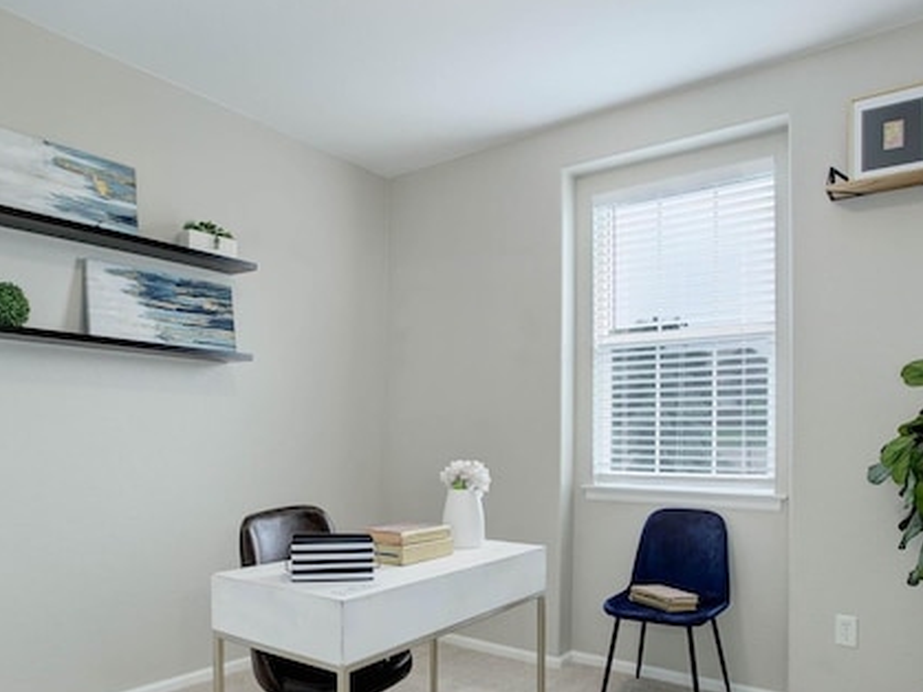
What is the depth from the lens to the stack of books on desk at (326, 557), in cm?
190.0
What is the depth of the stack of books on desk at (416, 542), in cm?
219.9
